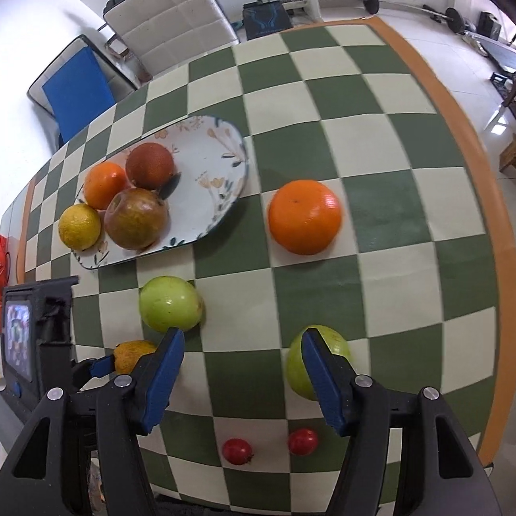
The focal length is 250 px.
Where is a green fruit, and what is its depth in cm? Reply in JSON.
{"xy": [168, 301], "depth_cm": 20.1}
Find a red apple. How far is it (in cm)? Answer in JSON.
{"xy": [303, 441], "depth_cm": 17.5}
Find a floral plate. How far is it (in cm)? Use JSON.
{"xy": [206, 147], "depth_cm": 24.9}
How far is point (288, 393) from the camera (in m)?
0.205
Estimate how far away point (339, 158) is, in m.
0.209
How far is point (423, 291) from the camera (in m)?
0.173
